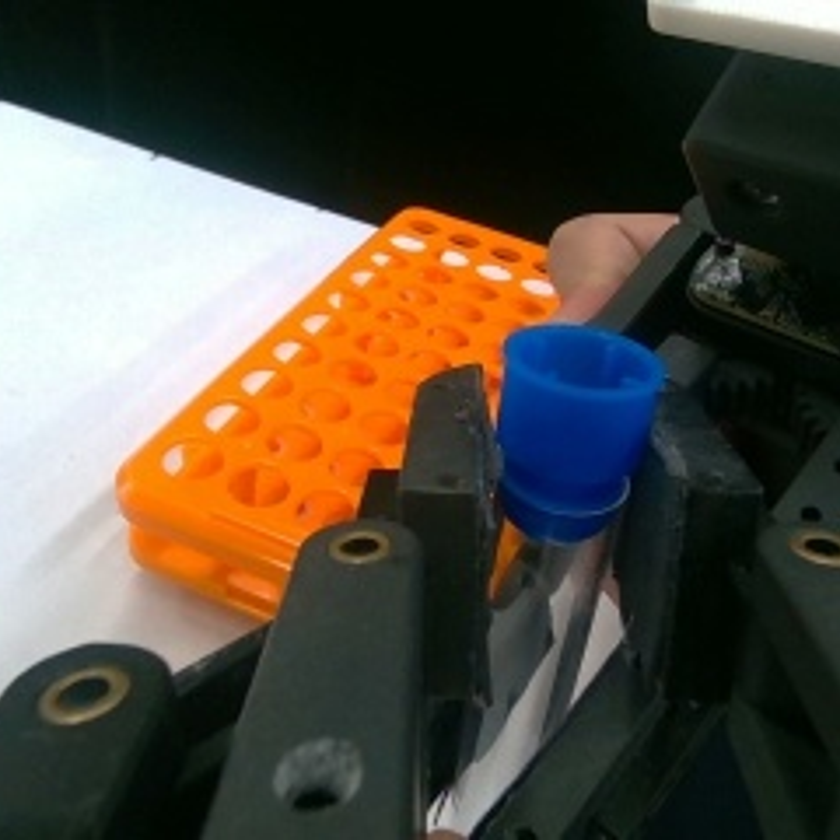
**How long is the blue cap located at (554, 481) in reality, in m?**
From one end to the other, the blue cap located at (554, 481) is roughly 0.027 metres.

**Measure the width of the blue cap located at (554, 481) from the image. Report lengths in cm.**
The estimated width of the blue cap located at (554, 481) is 1.7 centimetres.

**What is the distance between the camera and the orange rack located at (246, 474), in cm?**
Seen from the camera, the orange rack located at (246, 474) lies at a depth of 23.1 centimetres.

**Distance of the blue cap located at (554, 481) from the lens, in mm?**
From where the picture was taken, the blue cap located at (554, 481) is about 87 millimetres away.

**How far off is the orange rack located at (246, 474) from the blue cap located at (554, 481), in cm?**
Taking depth into account, the blue cap located at (554, 481) and the orange rack located at (246, 474) are 16.3 centimetres apart.

